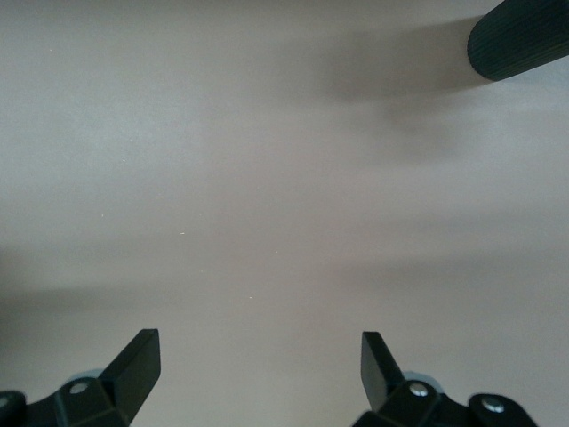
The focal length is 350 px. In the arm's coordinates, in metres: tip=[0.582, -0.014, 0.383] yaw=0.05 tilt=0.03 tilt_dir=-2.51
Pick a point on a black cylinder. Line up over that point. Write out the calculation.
Black cylinder: pixel (522, 36)
Spot straight below the gripper: (282, 221)
Offset right in the image ~ 0.272 m
Offset up in the image ~ 0.226 m
Image right, in the arm's axes = (cos(yaw), sin(yaw)) = (cos(0.05), sin(0.05)) = (0.999, 0.050)
Image up, in the arm's axes = (-sin(yaw), cos(yaw)) = (-0.050, 0.999)
Move = offset right * image right + offset up * image up = 0.272 * (0.999, 0.050) + 0.226 * (-0.050, 0.999) = (0.260, 0.239) m
New position = tip + move = (0.582, -0.014) + (0.260, 0.239) = (0.842, 0.225) m
Length of the move = sqrt(0.260**2 + 0.239**2) = 0.353 m
Lined up before the move (within 0.02 m)? 0.353 >= 0.02, so no
